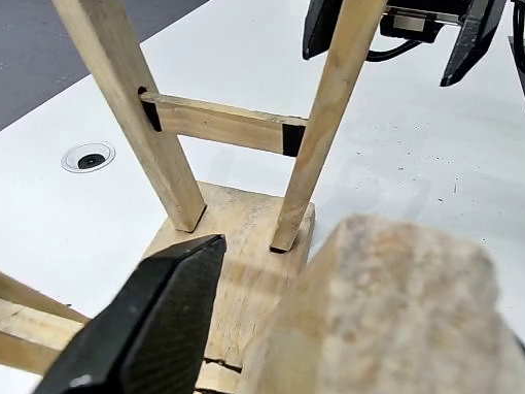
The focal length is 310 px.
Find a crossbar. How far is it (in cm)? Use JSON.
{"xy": [223, 124], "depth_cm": 20.5}
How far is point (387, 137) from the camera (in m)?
0.461
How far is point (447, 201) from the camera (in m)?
0.384
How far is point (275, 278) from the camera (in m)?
0.280
